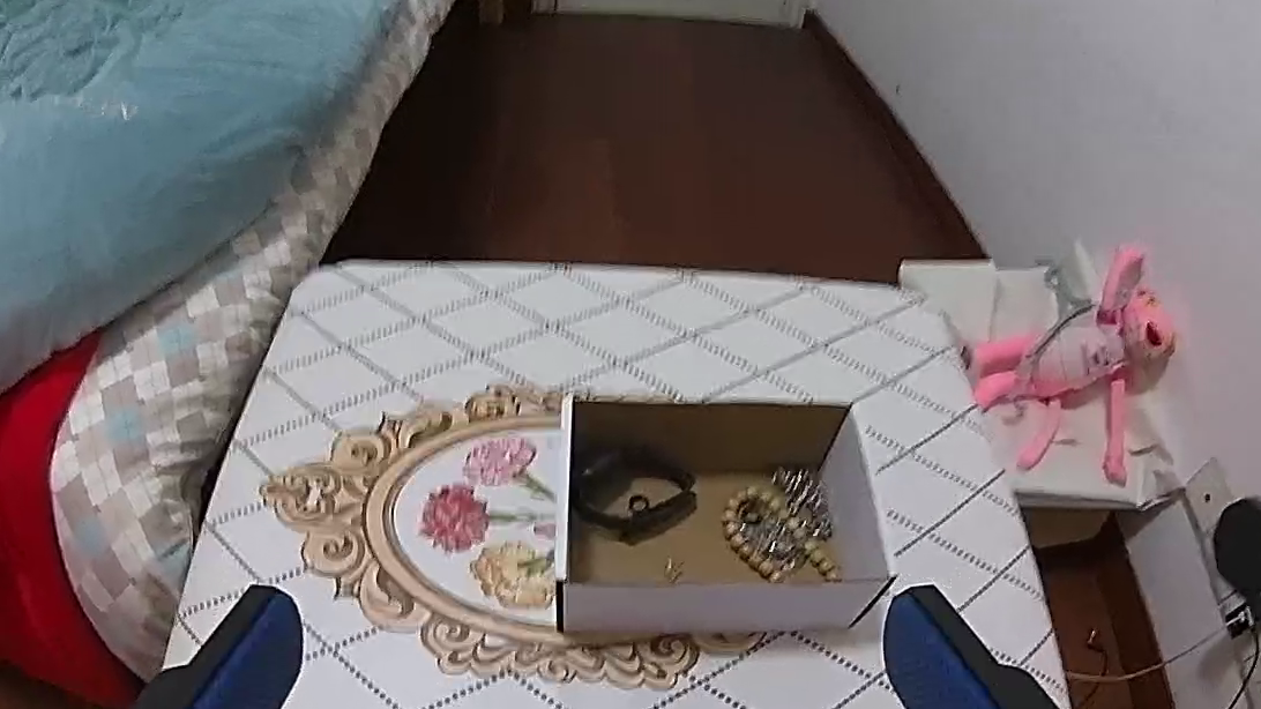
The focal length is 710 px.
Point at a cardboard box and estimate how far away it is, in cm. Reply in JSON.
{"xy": [611, 586], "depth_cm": 33.9}
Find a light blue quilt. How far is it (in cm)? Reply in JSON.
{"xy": [91, 121], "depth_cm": 44.7}
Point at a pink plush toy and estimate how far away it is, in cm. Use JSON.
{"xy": [1117, 335], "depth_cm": 76.1}
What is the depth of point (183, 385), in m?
0.487
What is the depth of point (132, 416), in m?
0.445
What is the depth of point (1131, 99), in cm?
75.4
